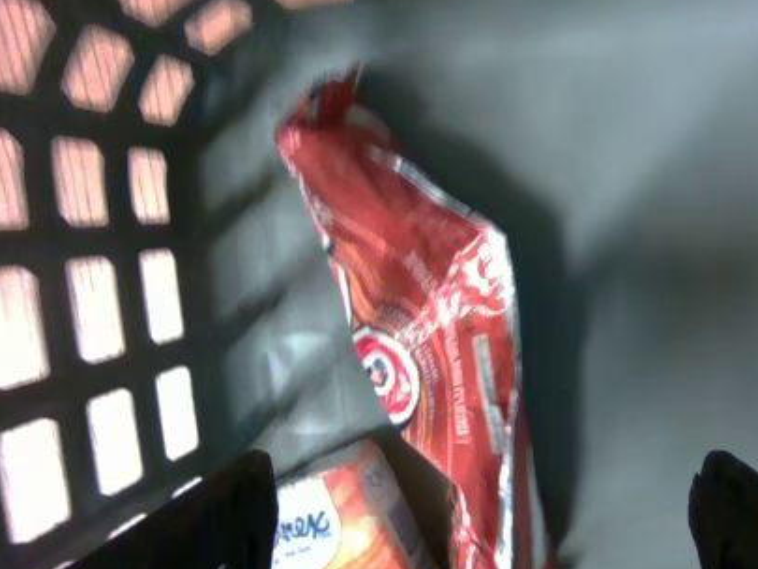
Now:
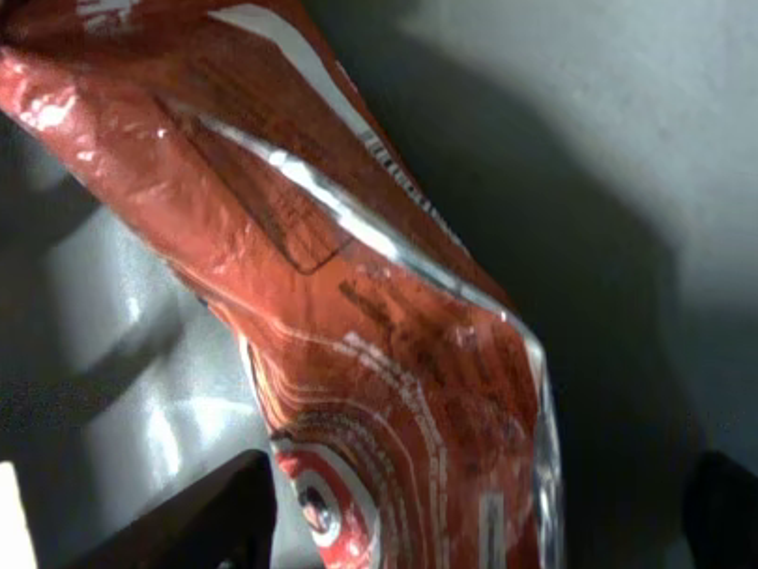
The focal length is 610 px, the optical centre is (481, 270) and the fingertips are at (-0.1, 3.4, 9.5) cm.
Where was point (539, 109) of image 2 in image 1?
[486, 155]
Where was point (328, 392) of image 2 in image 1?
[395, 292]
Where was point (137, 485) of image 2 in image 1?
[250, 397]
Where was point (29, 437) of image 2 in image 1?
[195, 356]
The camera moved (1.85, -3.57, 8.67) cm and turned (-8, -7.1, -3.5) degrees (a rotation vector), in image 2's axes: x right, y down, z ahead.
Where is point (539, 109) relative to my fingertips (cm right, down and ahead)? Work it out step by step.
Match in image 1: (486, 155)
Lens distortion: small
Without the rotation = (486, 155) rotated by (8, 7.1, 3.5) degrees = (574, 65)
Parallax in y = 65 - 109 = -44 px
Pixels from centre = 65 - 270 = -205 px
Depth = (focal length * move down - pixels from centre * move ahead) / parallax = (610 * (-3.57) - (-205) * 8.67) / (-44) = (-2177.7 - (-1777.35)) / (-44) = -400.35 / (-44) = 9.1 cm
Right of the camera = (x - centre x) * depth / focal length = (539 - 481) * 9.1 / 610 = 0.9 cm
Down from the camera = (y - centre y) * depth / focal length = (109 - 270) * 9.1 / 610 = -2.4 cm
Offset = (right, down, depth) - fingertips = (0.9, -2.4, 9.1) - (-0.1, 3.4, 9.5) = (1.0, -5.8, -0.4) cm
Would closing now pinch that exact spot? no
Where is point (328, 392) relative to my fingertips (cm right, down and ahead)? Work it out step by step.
Match in image 1: (395, 292)
Lens distortion: small
Without the rotation = (395, 292) rotated by (8, 7.1, 3.5) degrees = (472, 204)
Parallax in y = 204 - 392 = -188 px
Pixels from centre = 204 - 270 = -66 px
Depth = (focal length * move down - pixels from centre * move ahead) / parallax = (610 * (-3.57) - (-66) * 8.67) / (-188) = (-2177.7 - (-572.22)) / (-188) = -1605.48 / (-188) = 8.5 cm
Right of the camera = (x - centre x) * depth / focal length = (328 - 481) * 8.5 / 610 = -2.1 cm
Down from the camera = (y - centre y) * depth / focal length = (392 - 270) * 8.5 / 610 = 1.7 cm
Offset = (right, down, depth) - fingertips = (-2.1, 1.7, 8.5) - (-0.1, 3.4, 9.5) = (-2.0, -1.7, -1.0) cm
Would closing now pinch that exact spot? no
